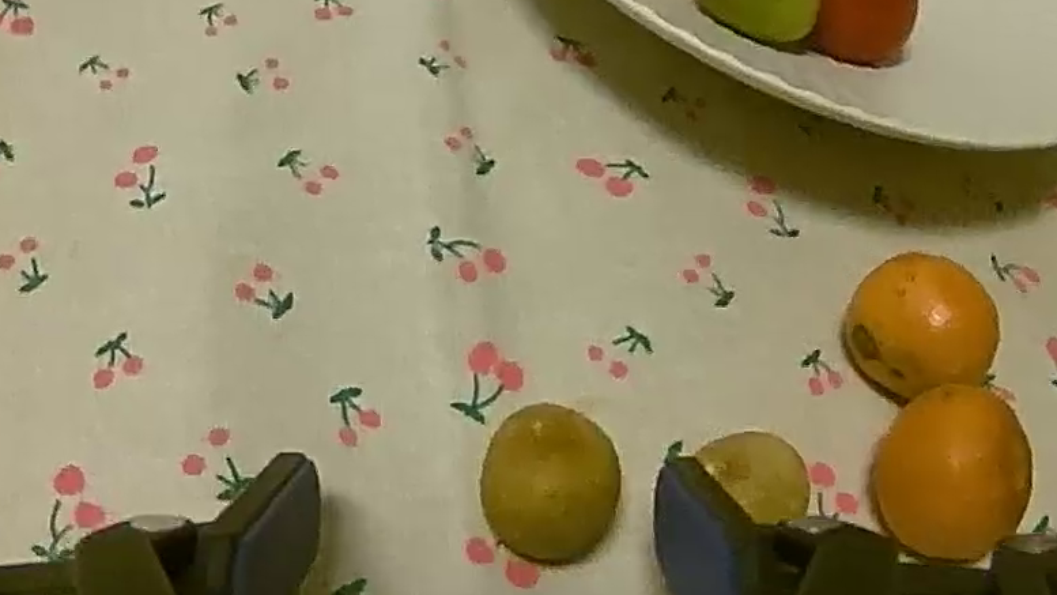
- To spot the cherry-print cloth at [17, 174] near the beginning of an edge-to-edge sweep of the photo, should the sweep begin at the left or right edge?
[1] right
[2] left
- 2
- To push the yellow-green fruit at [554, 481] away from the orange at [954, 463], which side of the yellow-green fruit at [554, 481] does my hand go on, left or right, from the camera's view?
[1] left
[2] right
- 2
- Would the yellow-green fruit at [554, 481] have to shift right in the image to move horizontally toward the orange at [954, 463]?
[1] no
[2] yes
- 2
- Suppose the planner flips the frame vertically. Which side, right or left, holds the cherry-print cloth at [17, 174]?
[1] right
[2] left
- 2
